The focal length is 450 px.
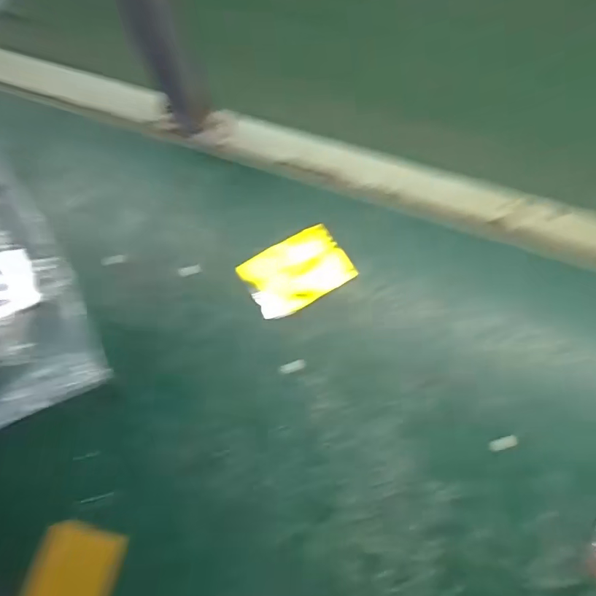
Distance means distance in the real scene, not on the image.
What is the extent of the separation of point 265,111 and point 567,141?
1.435ft

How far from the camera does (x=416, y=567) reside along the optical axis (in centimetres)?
31.2

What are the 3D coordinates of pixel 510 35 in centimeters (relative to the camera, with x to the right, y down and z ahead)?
(29.8, -36.8, 62.1)

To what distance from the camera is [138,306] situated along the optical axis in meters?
0.384

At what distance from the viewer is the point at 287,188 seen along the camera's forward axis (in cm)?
41.9

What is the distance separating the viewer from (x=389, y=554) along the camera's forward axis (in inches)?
12.42

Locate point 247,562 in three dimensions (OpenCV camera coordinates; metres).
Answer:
(-0.035, 0.187, 0.320)

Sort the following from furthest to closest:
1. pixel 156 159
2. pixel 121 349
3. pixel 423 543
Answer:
1. pixel 156 159
2. pixel 121 349
3. pixel 423 543

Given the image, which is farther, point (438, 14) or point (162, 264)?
point (438, 14)

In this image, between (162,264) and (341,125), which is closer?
(162,264)

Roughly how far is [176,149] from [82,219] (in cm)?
10.8

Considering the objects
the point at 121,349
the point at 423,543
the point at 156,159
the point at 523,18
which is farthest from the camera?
the point at 523,18

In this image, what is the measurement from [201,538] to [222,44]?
63.3 cm

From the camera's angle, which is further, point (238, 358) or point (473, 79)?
point (473, 79)

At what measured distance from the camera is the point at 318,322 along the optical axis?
0.373m

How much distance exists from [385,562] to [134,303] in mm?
278

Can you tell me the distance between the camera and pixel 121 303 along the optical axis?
1.259ft

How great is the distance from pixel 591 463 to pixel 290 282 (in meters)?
0.267

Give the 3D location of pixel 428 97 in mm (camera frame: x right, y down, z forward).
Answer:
(203, -312, 694)

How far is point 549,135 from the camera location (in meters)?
0.631

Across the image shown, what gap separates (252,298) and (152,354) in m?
0.092

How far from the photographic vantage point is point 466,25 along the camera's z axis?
64.4 cm

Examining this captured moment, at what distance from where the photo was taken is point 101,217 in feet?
1.371
